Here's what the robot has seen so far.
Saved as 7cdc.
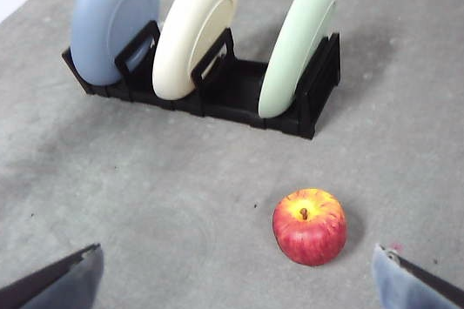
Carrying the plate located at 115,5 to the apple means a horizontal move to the right in the frame.
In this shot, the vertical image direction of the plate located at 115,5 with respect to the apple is up.
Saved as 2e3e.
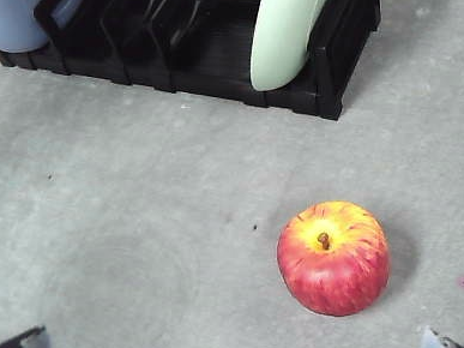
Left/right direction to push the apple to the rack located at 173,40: left.
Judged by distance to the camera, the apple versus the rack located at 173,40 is closer.
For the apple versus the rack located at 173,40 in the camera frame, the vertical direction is down.
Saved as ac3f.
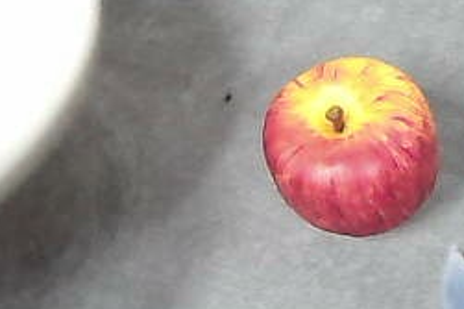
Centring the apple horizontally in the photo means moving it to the left.
